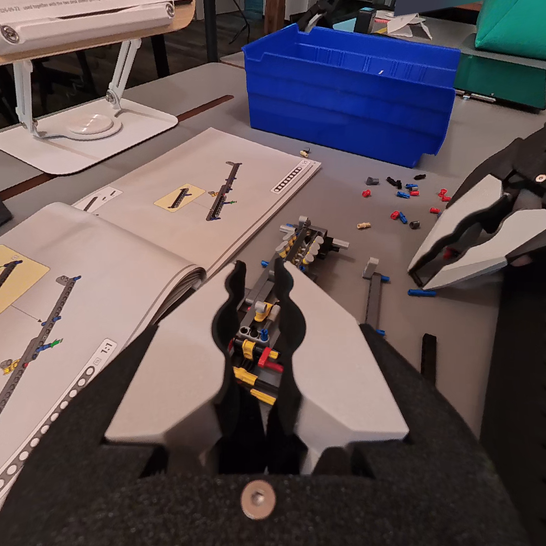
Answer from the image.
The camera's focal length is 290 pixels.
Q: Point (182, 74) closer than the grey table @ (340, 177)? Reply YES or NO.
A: NO
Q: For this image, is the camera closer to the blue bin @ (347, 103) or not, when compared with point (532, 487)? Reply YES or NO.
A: NO
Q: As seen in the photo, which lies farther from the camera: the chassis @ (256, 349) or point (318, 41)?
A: point (318, 41)
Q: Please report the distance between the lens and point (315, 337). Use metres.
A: 0.090
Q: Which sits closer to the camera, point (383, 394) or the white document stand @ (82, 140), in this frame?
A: point (383, 394)
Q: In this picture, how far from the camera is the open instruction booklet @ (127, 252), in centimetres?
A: 25.4
